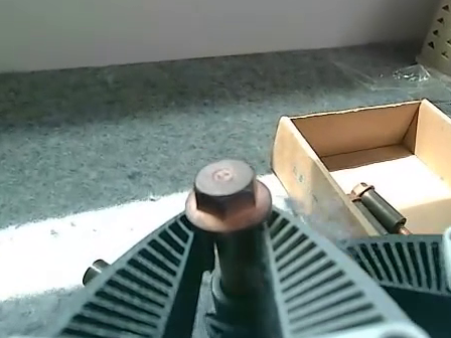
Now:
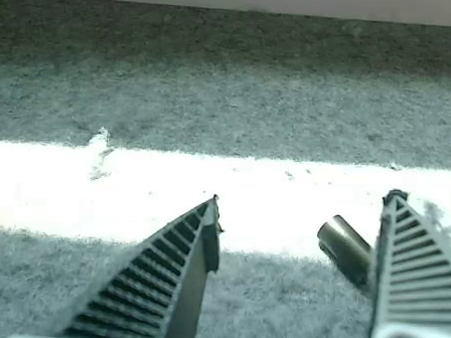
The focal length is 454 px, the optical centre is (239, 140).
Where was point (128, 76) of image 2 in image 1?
out of view
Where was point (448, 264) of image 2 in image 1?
on the gripper
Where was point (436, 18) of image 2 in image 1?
[182, 54]
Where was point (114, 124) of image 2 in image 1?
out of view
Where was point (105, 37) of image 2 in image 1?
out of view
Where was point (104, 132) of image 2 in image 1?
out of view
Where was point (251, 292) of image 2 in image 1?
out of view
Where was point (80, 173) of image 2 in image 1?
out of view
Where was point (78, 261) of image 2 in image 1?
out of view
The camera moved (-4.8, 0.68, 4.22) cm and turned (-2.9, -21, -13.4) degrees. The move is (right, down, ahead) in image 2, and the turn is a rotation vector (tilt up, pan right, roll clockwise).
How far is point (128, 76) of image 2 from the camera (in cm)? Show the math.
Match in image 1: out of view, so can't triangulate
Estimated depth ≈ 35.2 cm
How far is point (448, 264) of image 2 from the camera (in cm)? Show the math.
Match in image 1: it moves with the camera, so can't triangulate
Estimated depth ≈ 9.5 cm
